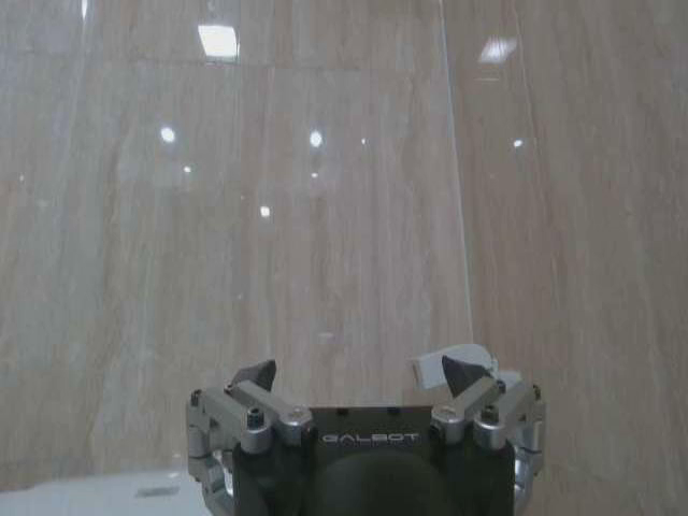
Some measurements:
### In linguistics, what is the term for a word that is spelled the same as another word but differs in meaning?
Such a word is called a homograph.

### Guess how far the point at x=632, y=410 is from the lens. In m, please.
about 0.347 metres

### What depth does the camera see the tiled wall at x=360, y=371 at? In m, please.
about 0.683 metres

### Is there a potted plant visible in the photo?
No, there is no potted plant visible in the photo.

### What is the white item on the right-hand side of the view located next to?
The gripper's right finger

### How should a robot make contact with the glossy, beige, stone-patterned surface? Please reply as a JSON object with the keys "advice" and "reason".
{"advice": "Approach slowly and touch it only lightly, without dragging the fingers across it.", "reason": "A hard metal gripper could scratch or chip the polished finish."}

